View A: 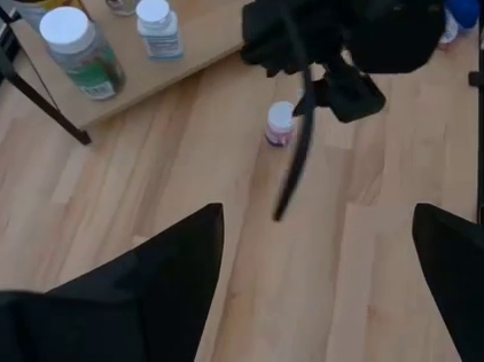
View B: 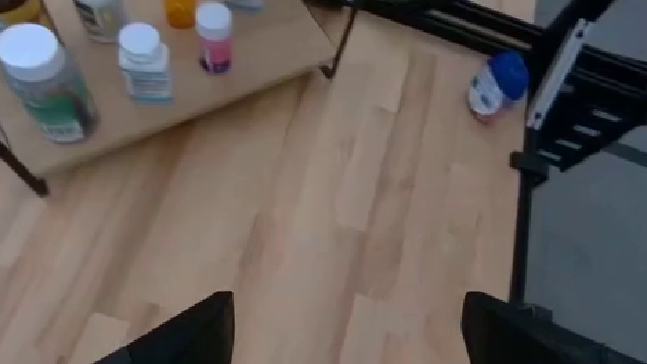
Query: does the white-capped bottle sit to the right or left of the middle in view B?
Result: left
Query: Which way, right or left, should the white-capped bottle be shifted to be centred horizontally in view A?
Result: right
